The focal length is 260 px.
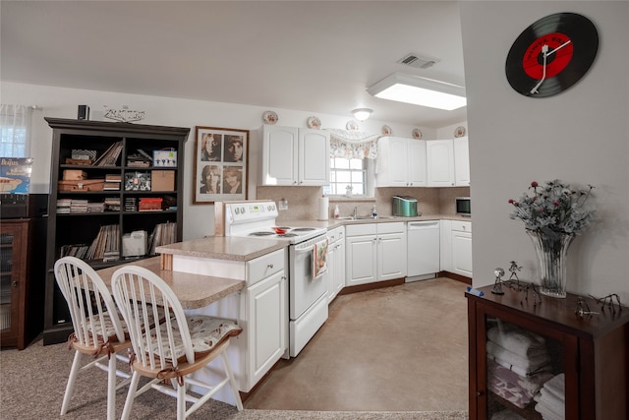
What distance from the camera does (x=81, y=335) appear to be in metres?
1.46

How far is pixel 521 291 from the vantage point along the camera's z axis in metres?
1.14

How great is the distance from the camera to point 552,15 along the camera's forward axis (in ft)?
3.89

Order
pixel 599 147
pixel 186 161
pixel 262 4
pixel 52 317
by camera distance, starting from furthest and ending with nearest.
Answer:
1. pixel 186 161
2. pixel 52 317
3. pixel 262 4
4. pixel 599 147

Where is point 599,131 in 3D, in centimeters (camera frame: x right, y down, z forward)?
(115, -32, 107)

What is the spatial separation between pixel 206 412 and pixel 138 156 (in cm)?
241

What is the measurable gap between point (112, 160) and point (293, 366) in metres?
2.56

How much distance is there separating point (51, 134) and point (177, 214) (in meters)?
1.58

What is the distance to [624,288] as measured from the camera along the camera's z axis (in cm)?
101

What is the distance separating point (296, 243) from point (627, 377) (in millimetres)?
1711

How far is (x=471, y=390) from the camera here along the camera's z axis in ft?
3.67

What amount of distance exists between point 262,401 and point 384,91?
281 cm

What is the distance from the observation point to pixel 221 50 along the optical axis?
2.13 m

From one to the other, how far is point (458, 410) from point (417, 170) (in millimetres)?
3321

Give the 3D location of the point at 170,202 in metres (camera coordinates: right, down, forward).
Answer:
(-1.57, -0.09, 2.88)

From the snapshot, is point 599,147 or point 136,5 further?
point 136,5

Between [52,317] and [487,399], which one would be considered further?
[52,317]

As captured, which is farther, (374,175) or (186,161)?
(374,175)

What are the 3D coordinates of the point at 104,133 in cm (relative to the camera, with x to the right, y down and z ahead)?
(-196, -72, 247)

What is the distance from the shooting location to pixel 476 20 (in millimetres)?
1479

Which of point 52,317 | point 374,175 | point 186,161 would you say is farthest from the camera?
point 374,175

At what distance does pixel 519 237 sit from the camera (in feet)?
4.31

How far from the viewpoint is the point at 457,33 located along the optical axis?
1.91 meters
